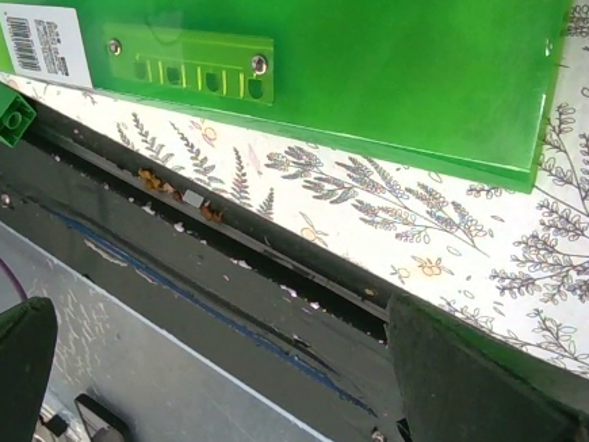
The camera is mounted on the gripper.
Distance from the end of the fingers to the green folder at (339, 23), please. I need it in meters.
0.132 meters
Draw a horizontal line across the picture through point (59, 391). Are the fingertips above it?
yes
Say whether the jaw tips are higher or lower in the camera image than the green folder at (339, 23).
lower
